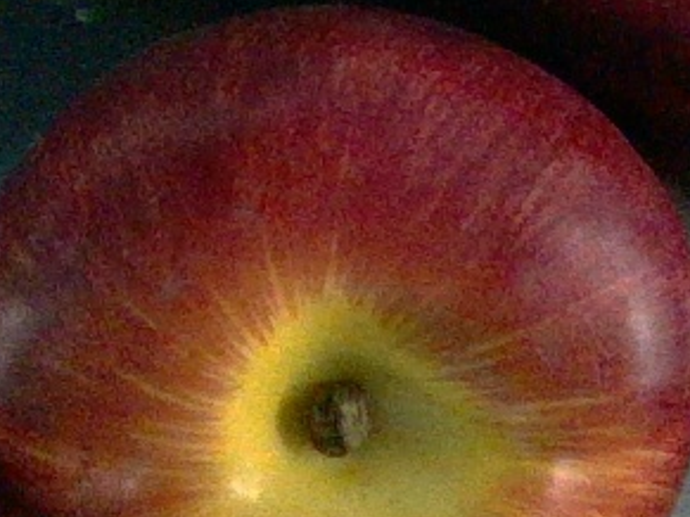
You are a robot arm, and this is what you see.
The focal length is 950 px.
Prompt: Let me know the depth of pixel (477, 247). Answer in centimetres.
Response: 8.2

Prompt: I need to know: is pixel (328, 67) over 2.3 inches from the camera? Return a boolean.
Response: True

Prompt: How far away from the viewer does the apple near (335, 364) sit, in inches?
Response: 3.3

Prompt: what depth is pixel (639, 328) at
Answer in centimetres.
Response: 8.7

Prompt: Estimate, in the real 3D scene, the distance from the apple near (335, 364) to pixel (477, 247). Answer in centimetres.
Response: 1.6

